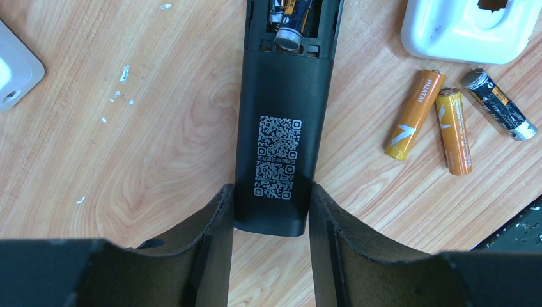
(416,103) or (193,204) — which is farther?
(193,204)

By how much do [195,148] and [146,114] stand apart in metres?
0.030

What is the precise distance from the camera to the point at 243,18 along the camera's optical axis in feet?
0.405

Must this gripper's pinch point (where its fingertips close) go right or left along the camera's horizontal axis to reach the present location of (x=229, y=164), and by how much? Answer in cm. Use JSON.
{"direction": "left", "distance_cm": 2.3}

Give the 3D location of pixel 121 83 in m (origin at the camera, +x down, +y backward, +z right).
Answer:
(-0.036, -0.134, -0.076)

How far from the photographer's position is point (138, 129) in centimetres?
14.2

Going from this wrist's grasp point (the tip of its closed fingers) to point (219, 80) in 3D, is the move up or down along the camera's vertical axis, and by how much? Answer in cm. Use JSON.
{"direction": "up", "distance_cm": 5.4}

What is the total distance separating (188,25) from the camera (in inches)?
4.92

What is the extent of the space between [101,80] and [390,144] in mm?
145

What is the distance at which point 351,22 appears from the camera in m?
0.123

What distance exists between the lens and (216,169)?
14.9 cm

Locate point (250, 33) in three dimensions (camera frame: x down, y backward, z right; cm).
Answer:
(-5.0, -11.2, -1.0)

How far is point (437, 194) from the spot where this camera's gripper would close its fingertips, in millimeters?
91

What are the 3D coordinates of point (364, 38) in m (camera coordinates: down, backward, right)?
(-0.054, -0.125, 0.040)

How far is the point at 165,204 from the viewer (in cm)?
15.6

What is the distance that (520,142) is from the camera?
0.460ft

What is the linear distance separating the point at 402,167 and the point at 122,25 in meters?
0.154

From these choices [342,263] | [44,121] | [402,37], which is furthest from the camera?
[44,121]

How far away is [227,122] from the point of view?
140 millimetres

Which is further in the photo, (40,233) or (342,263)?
(40,233)

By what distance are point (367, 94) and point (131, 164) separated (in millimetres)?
128

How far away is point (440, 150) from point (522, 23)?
0.202 ft

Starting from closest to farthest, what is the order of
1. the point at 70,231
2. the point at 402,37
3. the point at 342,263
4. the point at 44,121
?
the point at 342,263
the point at 402,37
the point at 44,121
the point at 70,231

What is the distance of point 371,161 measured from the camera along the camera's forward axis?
14.5 cm

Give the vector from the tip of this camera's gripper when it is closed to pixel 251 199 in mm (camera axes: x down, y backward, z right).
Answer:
(4, 16, -10)

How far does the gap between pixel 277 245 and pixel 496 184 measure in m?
0.138

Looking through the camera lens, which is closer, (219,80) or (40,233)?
(219,80)
